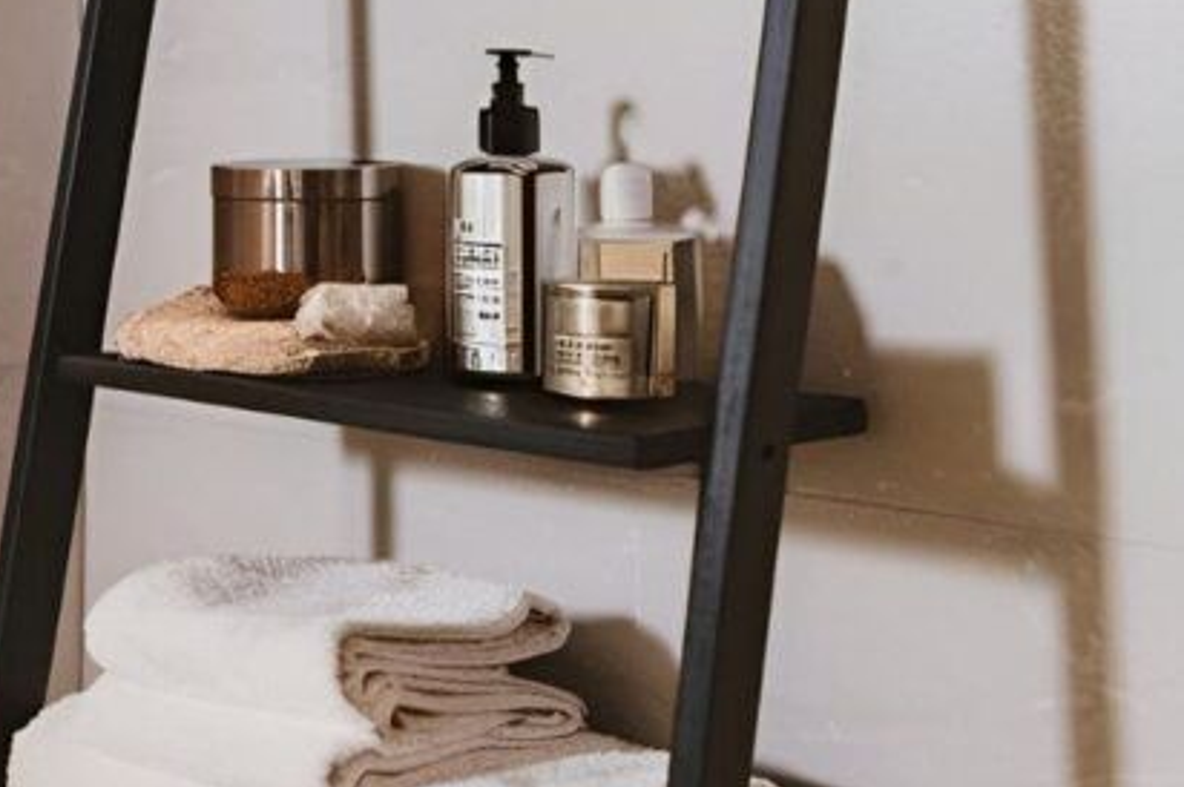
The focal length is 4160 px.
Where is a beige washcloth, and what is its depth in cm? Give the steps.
Position in the image: (248, 346)
Endpoints: (116, 331), (423, 366)
Apparent size = √((423 - 116)² + (366 - 331)²) = 309 px
Physical size ≈ 16.2 cm
Distance = focal length × physical size / apparent size = 4160 × 16.2 / 309 = 218.1 cm
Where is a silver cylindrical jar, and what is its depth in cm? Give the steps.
Position in the image: (303, 231)
Endpoints: (214, 254), (400, 199)
Apparent size = √((400 - 214)² + (254 - 199)²) = 194 px
Physical size ≈ 10.5 cm
Distance = focal length × physical size / apparent size = 4160 × 10.5 / 194 = 225.2 cm
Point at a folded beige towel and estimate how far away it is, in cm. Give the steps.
Position in the image: (323, 673)
Endpoints: (93, 662), (581, 705)
Apparent size = √((581 - 93)² + (705 - 662)²) = 490 px
Physical size ≈ 24.7 cm
Distance = focal length × physical size / apparent size = 4160 × 24.7 / 490 = 209.7 cm
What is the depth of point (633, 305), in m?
2.055
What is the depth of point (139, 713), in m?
2.150
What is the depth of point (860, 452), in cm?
207.9
